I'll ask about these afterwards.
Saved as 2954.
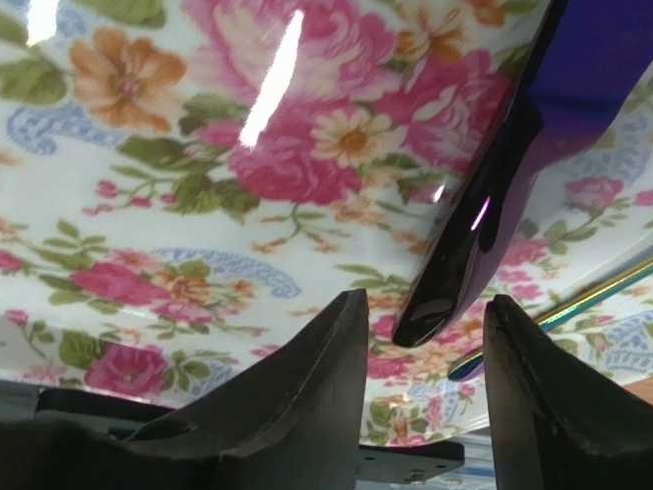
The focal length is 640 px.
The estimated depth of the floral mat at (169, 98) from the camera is 5 inches.
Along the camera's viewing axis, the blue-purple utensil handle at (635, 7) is 3 inches out.
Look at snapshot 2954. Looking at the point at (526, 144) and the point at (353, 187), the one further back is the point at (353, 187).
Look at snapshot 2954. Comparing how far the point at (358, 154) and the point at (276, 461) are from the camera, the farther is the point at (358, 154).
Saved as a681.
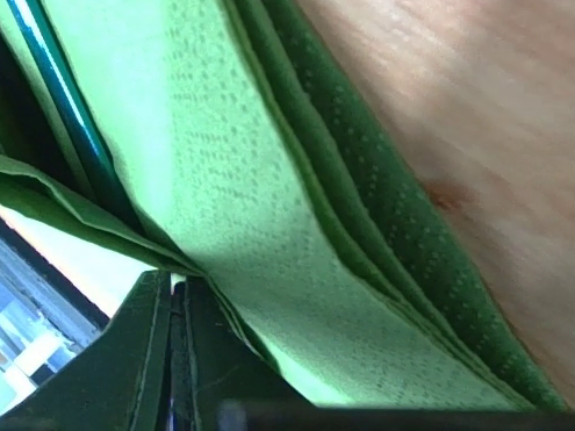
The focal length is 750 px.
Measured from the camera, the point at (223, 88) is 3 inches away.
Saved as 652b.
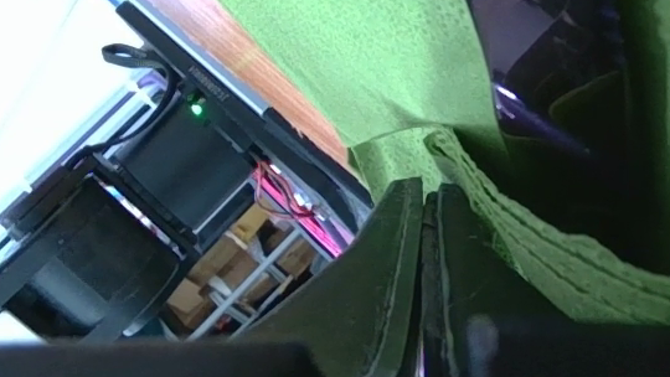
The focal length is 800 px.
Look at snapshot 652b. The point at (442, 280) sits 4 inches from the camera.
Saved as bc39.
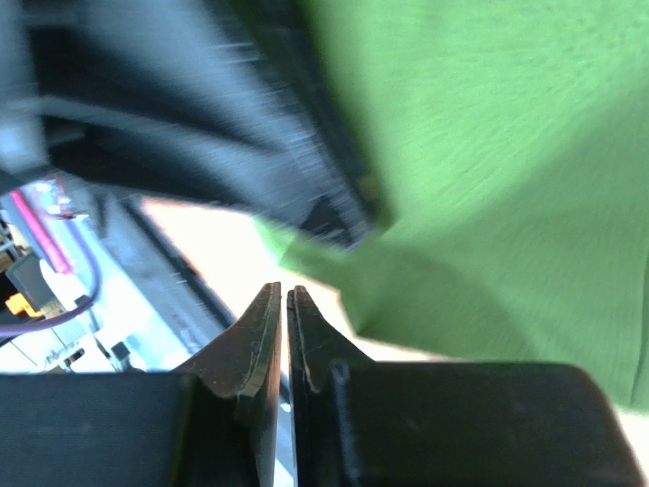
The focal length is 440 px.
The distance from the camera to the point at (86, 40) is 3 inches.
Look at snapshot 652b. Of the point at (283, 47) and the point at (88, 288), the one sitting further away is the point at (88, 288).
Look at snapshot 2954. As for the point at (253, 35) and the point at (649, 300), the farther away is the point at (649, 300).
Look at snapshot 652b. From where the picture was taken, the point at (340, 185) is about 15 inches away.
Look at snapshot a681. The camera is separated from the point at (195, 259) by 5 inches.
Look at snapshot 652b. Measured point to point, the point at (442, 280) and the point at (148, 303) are 14 inches apart.
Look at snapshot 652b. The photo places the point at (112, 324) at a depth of 17 inches.
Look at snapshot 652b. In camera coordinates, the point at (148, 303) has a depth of 17 inches.
